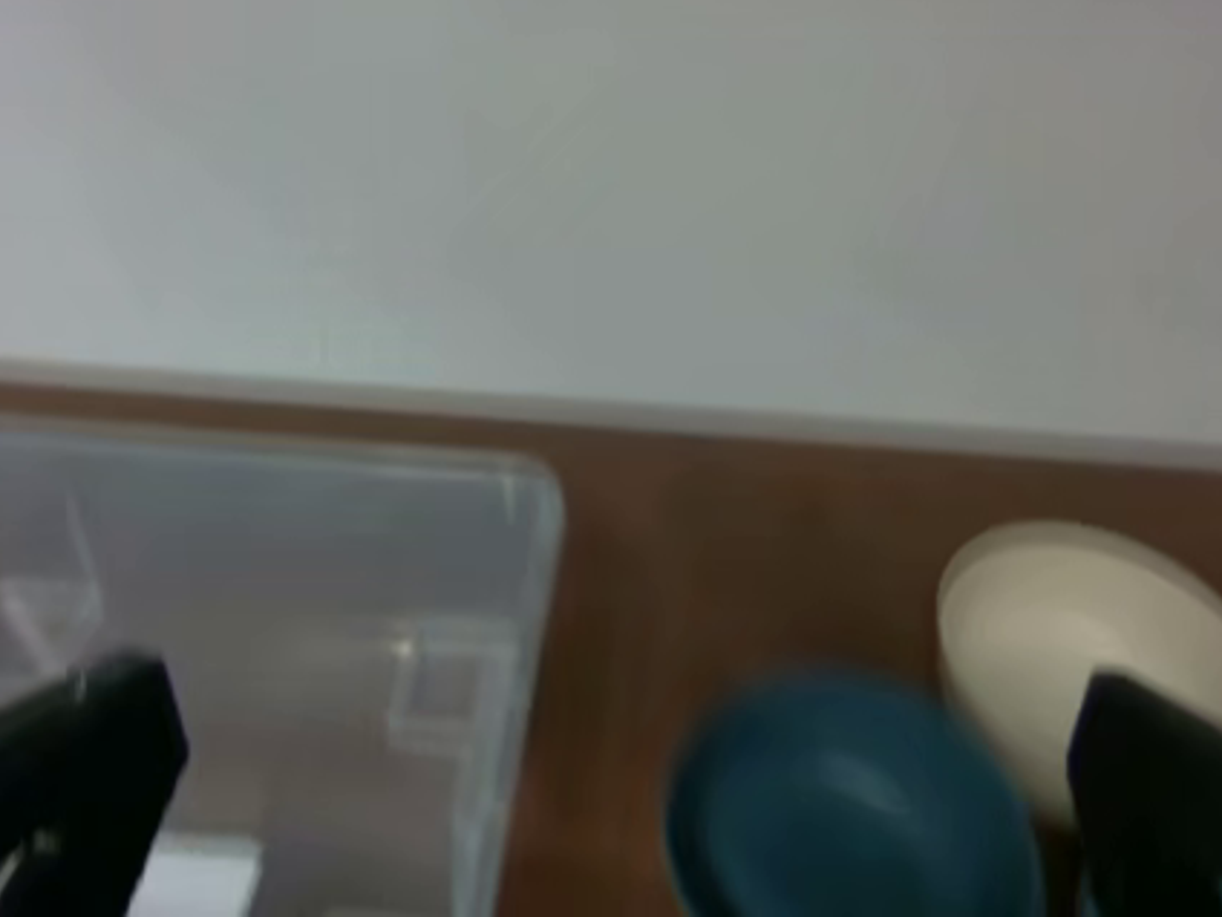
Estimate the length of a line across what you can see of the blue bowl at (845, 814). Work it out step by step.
True span ≈ 16.0 cm
Edges: (670, 794), (1013, 794)
Span in pixels = 1013 − 670 = 343 px
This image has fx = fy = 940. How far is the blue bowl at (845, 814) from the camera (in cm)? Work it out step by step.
Depth = focal length × true span / span in pixels = 940 × 16.0 / 343 = 43.8 cm
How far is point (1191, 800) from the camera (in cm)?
7.3
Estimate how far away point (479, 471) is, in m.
0.505
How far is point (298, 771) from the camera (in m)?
0.497
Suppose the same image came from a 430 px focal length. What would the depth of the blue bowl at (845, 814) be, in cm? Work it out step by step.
Depth = focal length × true span / span in pixels = 430 × 16.0 / 343 = 20.1 cm
